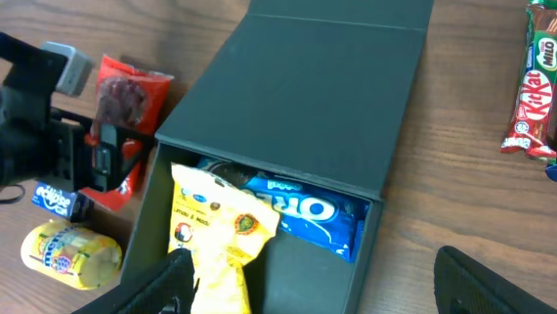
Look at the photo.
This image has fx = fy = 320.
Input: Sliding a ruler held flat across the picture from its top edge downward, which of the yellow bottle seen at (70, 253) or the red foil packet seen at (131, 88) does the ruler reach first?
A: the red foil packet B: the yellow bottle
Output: A: the red foil packet
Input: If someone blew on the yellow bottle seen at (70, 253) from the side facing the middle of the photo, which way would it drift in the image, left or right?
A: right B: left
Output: B: left
